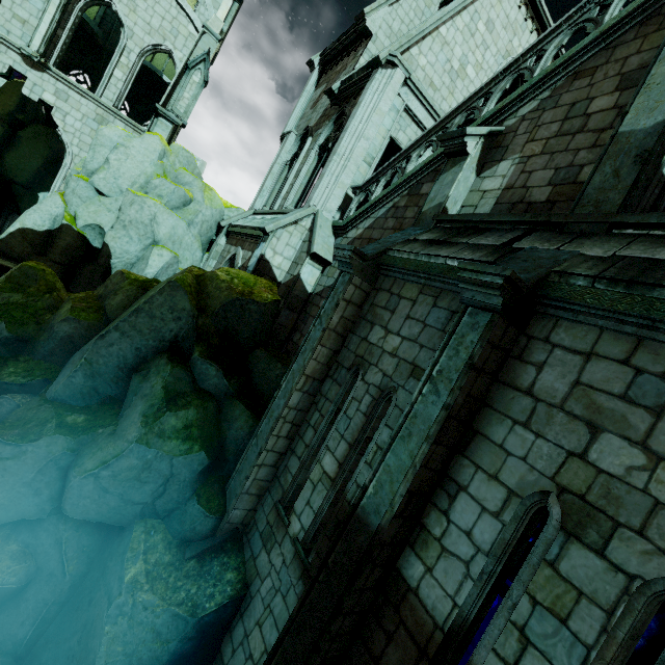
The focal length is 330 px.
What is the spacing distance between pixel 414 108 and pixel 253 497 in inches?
504

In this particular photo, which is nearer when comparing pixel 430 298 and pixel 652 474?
pixel 652 474

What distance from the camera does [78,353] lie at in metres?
7.17

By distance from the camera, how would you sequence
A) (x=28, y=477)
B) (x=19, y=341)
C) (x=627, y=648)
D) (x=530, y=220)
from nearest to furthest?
(x=627, y=648) < (x=530, y=220) < (x=28, y=477) < (x=19, y=341)

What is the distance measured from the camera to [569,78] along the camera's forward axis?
244 inches

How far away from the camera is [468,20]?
11695 mm

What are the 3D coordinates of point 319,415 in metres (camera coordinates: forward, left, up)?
(6.46, 0.25, -1.61)

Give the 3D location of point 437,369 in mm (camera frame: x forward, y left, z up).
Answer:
(4141, -1313, -459)

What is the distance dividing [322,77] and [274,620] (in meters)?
21.2

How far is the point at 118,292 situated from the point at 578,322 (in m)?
9.21

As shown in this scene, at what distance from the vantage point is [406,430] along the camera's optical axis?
4148 mm

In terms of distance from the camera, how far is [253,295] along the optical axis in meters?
8.54

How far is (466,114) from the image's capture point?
800cm

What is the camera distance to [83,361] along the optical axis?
6871 mm

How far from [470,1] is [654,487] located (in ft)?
50.3

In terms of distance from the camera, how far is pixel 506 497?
355 cm

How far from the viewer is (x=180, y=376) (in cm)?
705

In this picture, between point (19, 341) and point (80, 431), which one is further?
point (19, 341)

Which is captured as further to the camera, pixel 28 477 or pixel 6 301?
pixel 6 301

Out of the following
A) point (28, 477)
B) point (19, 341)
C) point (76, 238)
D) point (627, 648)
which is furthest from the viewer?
point (76, 238)

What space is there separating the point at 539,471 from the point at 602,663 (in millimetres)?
1425

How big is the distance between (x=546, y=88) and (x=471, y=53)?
788 centimetres

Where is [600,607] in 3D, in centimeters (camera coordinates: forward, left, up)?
(275, -221, -227)
